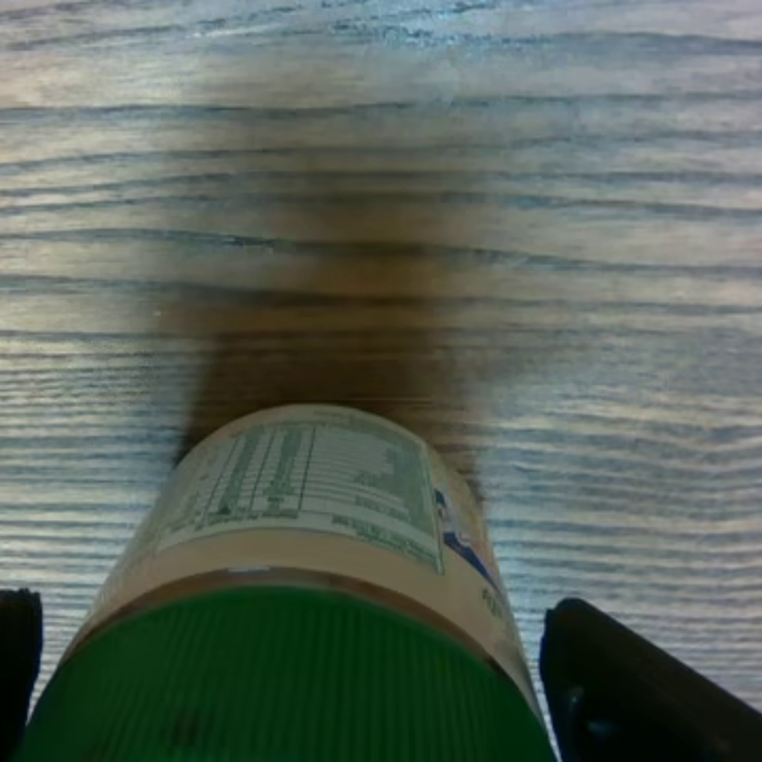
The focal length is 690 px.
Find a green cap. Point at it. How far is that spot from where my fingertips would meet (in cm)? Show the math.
Where the fingertips would meet: at (288, 630), depth ≈ 9.5 cm
Green cap: at (250, 674), depth ≈ 6.3 cm
Forward = object depth − fingertip depth = 6.3 − 9.5 = -3.2 cm
Right of the fingertips ≈ -0.3 cm
Down from the fingertips ≈ -0.8 cm
Distance = √(forward² + right² + down²) = √((-3.2)² + (-0.3)² + (-0.8)²) = 3.3 cm
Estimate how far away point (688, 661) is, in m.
0.142
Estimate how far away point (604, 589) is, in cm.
13.9
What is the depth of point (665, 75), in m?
0.110
